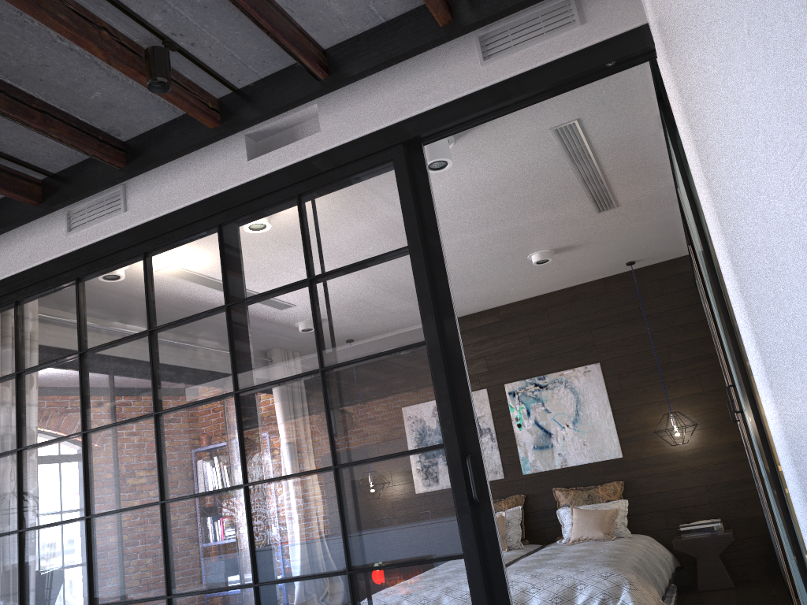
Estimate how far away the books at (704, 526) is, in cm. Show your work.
Opposite edges: (679, 527), (723, 525)
Actual size ~ 35.6 cm
Size in pixels = sqrt((723 - 679)**2 + (527 - 525)**2) = 44 px
Focal length ~ 700 px
Depth = focal length * actual size / size in pixels = 700 * 35.6 / 44 = 566.4 cm
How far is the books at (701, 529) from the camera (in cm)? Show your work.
Opposite edges: (679, 530), (723, 527)
Actual size ~ 35.8 cm
Size in pixels = sqrt((723 - 679)**2 + (530 - 527)**2) = 44 px
Depth = focal length * actual size / size in pixels = 700 * 35.8 / 44 = 569.5 cm
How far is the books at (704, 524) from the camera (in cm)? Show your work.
Opposite edges: (679, 526), (722, 524)
Actual size ~ 34.8 cm
Size in pixels = sqrt((722 - 679)**2 + (526 - 524)**2) = 43 px
Depth = focal length * actual size / size in pixels = 700 * 34.8 / 43 = 566.5 cm
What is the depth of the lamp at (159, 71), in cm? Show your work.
Opposite edges: (156, 45), (159, 95)
Actual size ~ 17.4 cm
Size in pixels = sqrt((159 - 156)**2 + (95 - 45)**2) = 50 px
Depth = focal length * actual size / size in pixels = 700 * 17.4 / 50 = 243.6 cm
